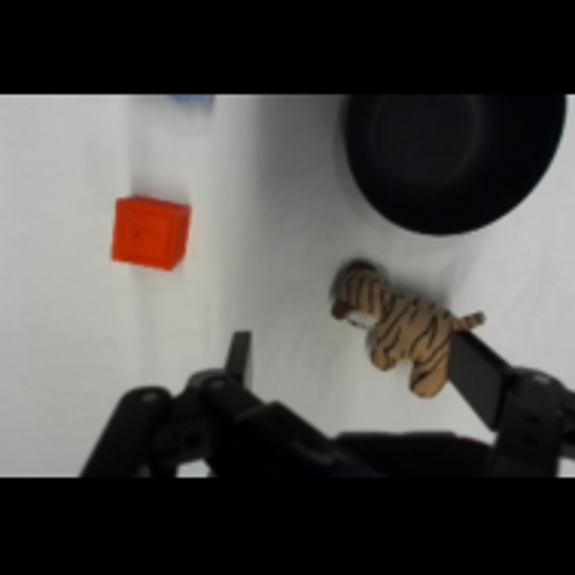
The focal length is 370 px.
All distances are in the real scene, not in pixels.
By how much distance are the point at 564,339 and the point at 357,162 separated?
0.313 metres

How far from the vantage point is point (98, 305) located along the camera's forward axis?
0.399 m

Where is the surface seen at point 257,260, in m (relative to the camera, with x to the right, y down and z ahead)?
(-0.032, -0.029, 0.387)

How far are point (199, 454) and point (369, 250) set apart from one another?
1.014ft

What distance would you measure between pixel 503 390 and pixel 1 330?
0.481 metres

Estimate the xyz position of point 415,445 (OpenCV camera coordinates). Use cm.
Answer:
(3.1, 3.8, 9.0)

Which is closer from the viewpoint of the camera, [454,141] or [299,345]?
[454,141]

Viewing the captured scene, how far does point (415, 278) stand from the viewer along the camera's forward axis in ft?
1.296

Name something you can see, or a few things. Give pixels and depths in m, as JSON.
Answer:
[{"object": "black bowl", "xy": [454, 159], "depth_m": 0.357}, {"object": "red cube", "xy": [150, 232], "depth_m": 0.326}]

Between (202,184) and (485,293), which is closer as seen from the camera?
(202,184)

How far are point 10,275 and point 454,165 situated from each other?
0.469 meters

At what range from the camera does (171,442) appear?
107 mm

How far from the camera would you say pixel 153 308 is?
401mm

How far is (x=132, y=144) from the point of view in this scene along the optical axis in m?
0.352

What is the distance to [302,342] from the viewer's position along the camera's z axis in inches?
16.35

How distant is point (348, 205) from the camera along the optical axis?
37.2 cm

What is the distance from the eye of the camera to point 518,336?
1.366ft
